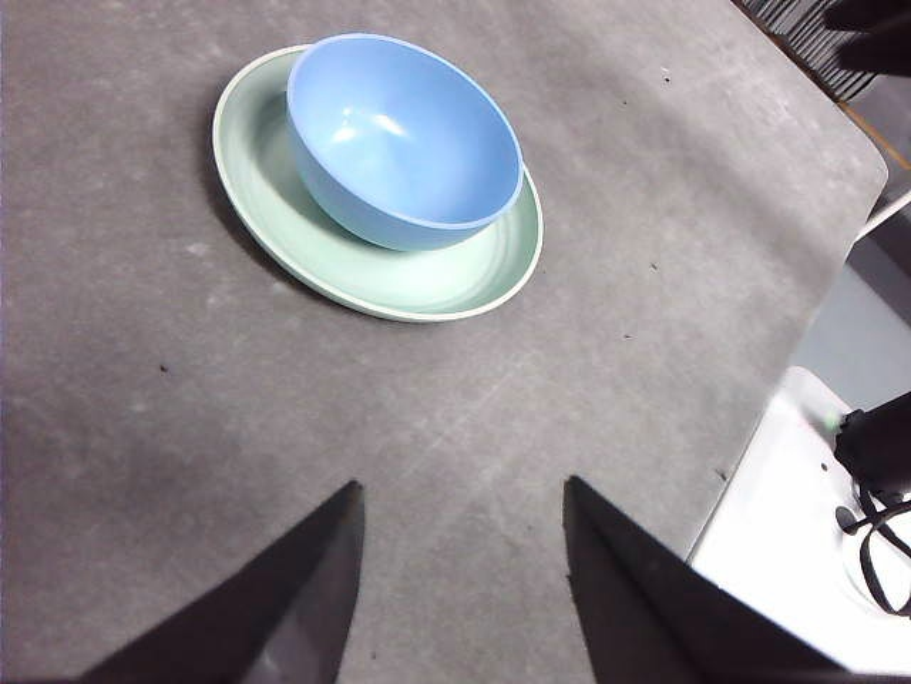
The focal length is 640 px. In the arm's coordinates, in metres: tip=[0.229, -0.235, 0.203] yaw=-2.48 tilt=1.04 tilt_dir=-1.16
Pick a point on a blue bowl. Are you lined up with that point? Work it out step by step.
Blue bowl: pixel (409, 156)
Where the gripper would land if lowered straight down: (297, 666)
Error right in the picture ≈ 0.023 m
Error up in the picture ≈ 0.293 m
Picture right, in the arm's axes = (cos(yaw), sin(yaw)) = (cos(-2.48), sin(-2.48)) = (-0.789, -0.614)
Picture up, in the arm's axes = (-sin(yaw), cos(yaw)) = (0.614, -0.789)
Move = error right * picture right + error up * picture up = 0.023 * (-0.789, -0.614) + 0.293 * (0.614, -0.789) = (0.162, -0.245) m
New position = tip + move = (0.229, -0.235) + (0.162, -0.245) = (0.391, -0.480) m
Distance to move = sqrt(0.162^2 + (-0.245)^2) = 0.294 m
Lined up (within 0.02 m)? 0.294 >= 0.02, so no
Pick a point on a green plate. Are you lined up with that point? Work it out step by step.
Green plate: pixel (460, 281)
Where the gripper would land if lowered straight down: (297, 666)
Error right in the picture ≈ 0.063 m
Error up in the picture ≈ 0.212 m
Picture right, in the arm's axes = (cos(yaw), sin(yaw)) = (cos(-2.48), sin(-2.48)) = (-0.789, -0.614)
Picture up, in the arm's axes = (-sin(yaw), cos(yaw)) = (0.614, -0.789)
Move = error right * picture right + error up * picture up = 0.063 * (-0.789, -0.614) + 0.212 * (0.614, -0.789) = (0.080, -0.206) m
New position = tip + move = (0.229, -0.235) + (0.080, -0.206) = (0.309, -0.441) m
Distance to move = sqrt(0.080^2 + (-0.206)^2) = 0.221 m
Lined up (within 0.02 m)? 0.221 >= 0.02, so no
